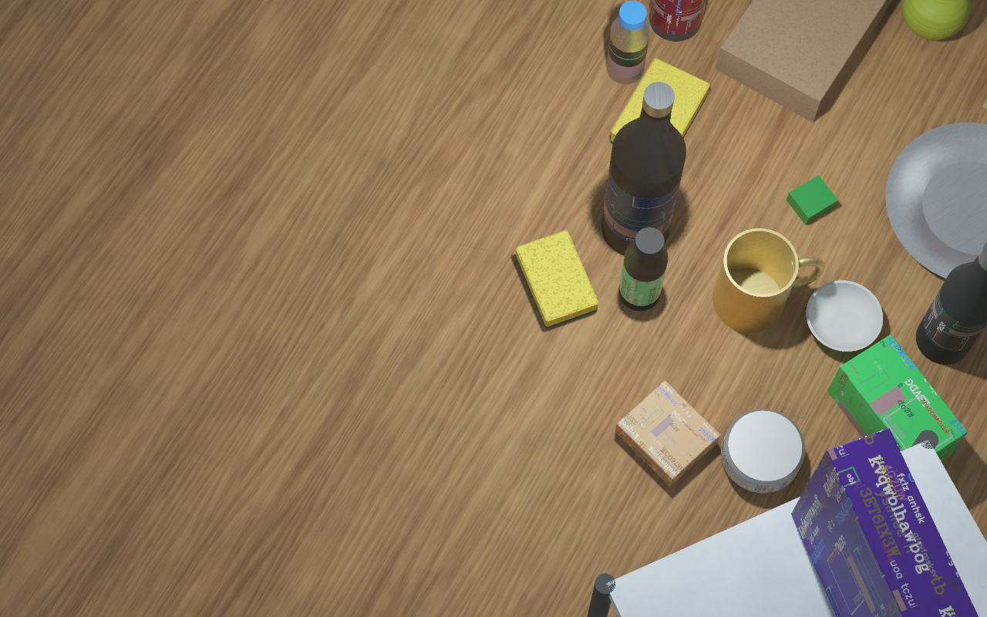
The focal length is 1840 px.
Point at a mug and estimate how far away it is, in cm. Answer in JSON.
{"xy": [759, 273], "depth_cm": 202.8}
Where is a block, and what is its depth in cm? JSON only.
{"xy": [812, 200], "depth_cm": 204.5}
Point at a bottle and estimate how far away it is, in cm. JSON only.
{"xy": [643, 270], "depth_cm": 192.0}
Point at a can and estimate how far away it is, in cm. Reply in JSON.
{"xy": [762, 450], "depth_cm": 191.7}
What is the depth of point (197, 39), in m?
2.141
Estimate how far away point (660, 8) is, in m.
2.095
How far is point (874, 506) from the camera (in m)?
1.461
